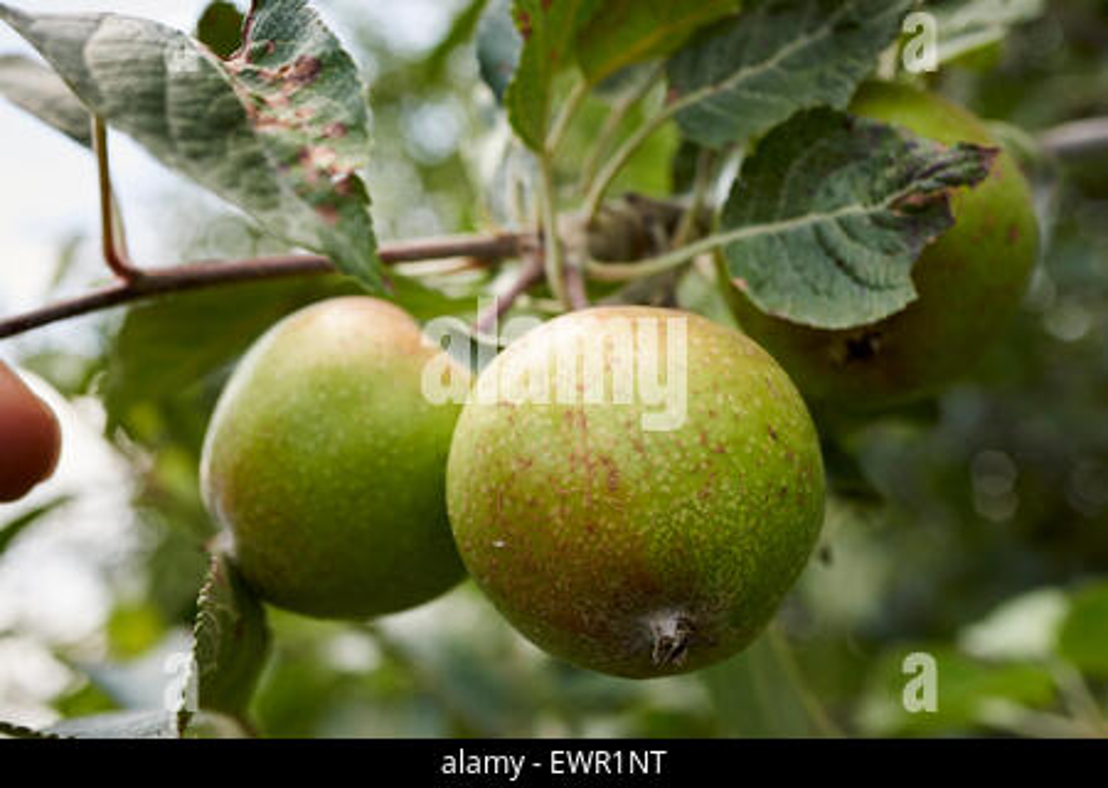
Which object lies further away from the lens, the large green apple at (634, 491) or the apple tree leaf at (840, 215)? The apple tree leaf.
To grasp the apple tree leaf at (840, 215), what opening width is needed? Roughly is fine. 4 cm.
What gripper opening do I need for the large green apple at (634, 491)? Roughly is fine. 6 cm.
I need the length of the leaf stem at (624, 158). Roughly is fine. 3 cm.
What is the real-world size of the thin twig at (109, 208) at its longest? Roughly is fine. 3 cm.
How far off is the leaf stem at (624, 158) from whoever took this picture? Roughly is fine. 35 cm.
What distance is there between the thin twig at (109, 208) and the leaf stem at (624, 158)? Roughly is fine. 11 cm.
